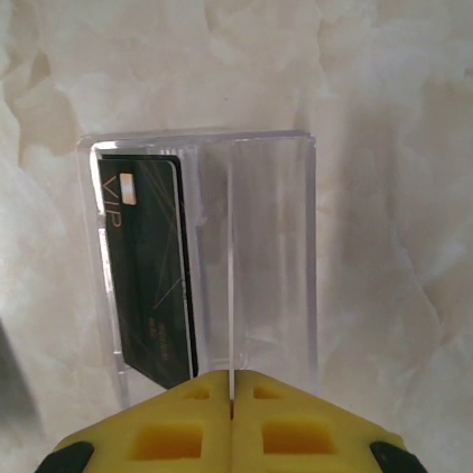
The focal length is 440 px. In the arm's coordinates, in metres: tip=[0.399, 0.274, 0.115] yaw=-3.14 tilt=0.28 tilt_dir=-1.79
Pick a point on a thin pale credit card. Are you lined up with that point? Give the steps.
Thin pale credit card: pixel (232, 257)
Spot straight below the gripper: (217, 268)
Offset right in the picture: about 0.007 m
Offset up in the picture: about 0.005 m
Picture right, in the arm's axes = (cos(yaw), sin(yaw)) = (cos(-3.14), sin(-3.14)) = (-1.000, -0.002)
Picture up, in the arm's axes = (-sin(yaw), cos(yaw)) = (0.002, -1.000)
Move = offset right * picture right + offset up * picture up = 0.007 * (-1.000, -0.002) + 0.005 * (0.002, -1.000) = (-0.007, -0.005) m
Goal = tip + move = (0.399, 0.274) + (-0.007, -0.005) = (0.392, 0.269) m
Distance to move = sqrt((-0.007)^2 + (-0.005)^2) = 0.009 m
Lined up (within 0.02 m)? 0.009 < 0.02, so yes
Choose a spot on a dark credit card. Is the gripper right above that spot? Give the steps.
Dark credit card: pixel (147, 268)
Spot straight below the gripper: (217, 268)
Offset right in the picture: about -0.026 m
Offset up in the picture: about 0.009 m
Picture right, in the arm's axes = (cos(yaw), sin(yaw)) = (cos(-3.14), sin(-3.14)) = (-1.000, -0.002)
Picture up, in the arm's axes = (-sin(yaw), cos(yaw)) = (0.002, -1.000)
Move = offset right * picture right + offset up * picture up = -0.026 * (-1.000, -0.002) + 0.009 * (0.002, -1.000) = (0.026, -0.009) m
Goal = tip + move = (0.399, 0.274) + (0.026, -0.009) = (0.425, 0.265) m
Distance to move = sqrt(0.026^2 + (-0.009)^2) = 0.028 m
Lined up (within 0.02 m)? 0.028 >= 0.02, so no
